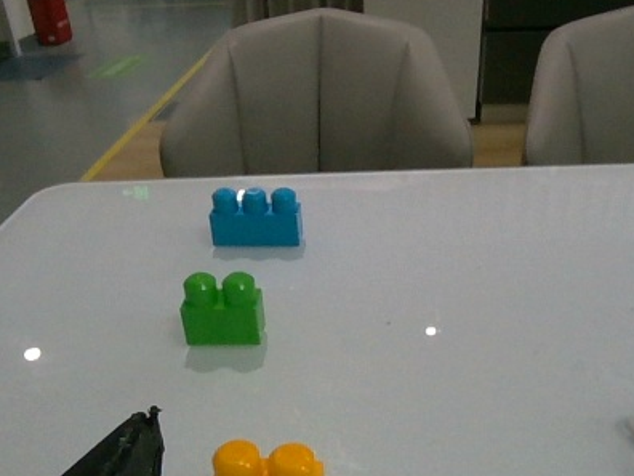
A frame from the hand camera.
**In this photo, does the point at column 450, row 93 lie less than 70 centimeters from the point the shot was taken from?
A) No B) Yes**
A)

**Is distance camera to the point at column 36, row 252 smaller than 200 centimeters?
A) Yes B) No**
A)

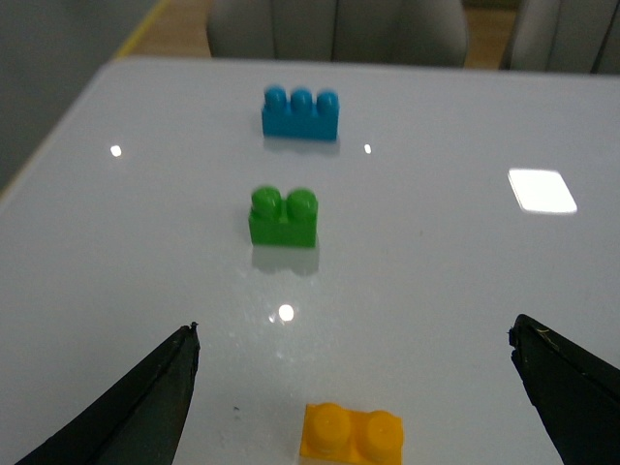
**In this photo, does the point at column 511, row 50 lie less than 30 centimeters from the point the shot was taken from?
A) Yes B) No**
B)

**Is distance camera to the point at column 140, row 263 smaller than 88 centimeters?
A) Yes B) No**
A)

